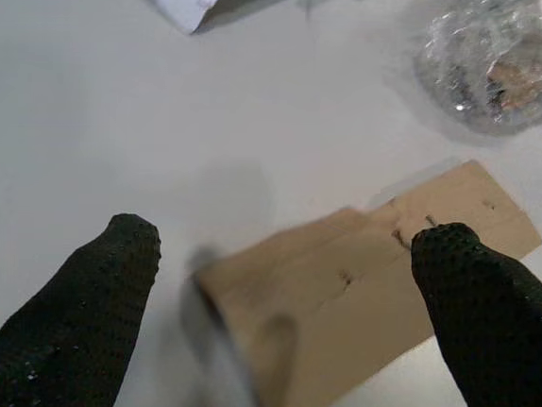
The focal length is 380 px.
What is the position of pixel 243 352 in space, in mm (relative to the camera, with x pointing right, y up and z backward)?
(-10, -50, -129)

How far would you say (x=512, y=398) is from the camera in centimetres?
6.5

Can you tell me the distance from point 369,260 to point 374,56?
0.471 feet

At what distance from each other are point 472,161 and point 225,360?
0.16 meters

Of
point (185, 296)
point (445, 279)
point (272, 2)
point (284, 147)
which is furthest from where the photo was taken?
point (272, 2)

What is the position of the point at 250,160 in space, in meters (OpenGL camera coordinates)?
(-0.010, 0.020, -0.178)

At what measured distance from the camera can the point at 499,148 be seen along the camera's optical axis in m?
0.21

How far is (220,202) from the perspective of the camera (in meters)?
0.16

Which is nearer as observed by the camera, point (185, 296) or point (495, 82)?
point (185, 296)

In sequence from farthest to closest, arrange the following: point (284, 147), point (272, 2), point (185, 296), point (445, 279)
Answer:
point (272, 2) → point (284, 147) → point (185, 296) → point (445, 279)

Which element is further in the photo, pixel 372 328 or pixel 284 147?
pixel 284 147

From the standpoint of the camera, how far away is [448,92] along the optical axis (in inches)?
8.76

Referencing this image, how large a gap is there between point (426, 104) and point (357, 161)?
68 millimetres

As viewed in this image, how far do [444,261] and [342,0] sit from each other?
236 mm

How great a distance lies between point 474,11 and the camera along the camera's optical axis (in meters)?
0.21

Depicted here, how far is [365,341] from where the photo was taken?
0.14m

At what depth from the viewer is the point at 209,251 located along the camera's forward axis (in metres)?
0.15

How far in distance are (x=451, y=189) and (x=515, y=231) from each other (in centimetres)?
3.4

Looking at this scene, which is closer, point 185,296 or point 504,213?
point 185,296

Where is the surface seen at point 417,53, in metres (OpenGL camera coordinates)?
(0.092, 0.095, -0.243)

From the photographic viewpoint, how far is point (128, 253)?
3.04 inches

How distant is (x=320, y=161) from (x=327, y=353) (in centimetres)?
8.9

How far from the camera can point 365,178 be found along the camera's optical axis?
0.607ft
